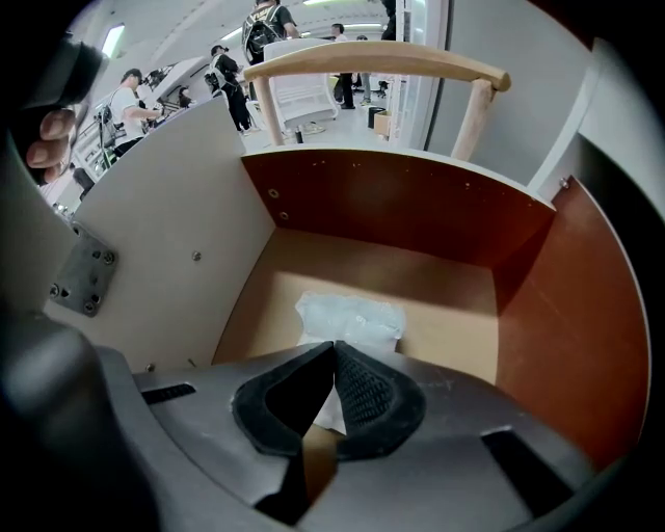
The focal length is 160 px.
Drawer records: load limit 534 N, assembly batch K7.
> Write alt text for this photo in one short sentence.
A gripper with black fingertips reaches into an open drawer containing a crumpled, translucent plastic packet.
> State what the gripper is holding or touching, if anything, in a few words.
Nothing clearly held
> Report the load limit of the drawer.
534 N
> between pixel (336, 222) and pixel (457, 201) which is further from camera
pixel (336, 222)
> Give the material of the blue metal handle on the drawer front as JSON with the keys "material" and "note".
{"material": "wood, by the look of it", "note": "The handle is not blue metal; it is a light tan, wooden-looking bar."}
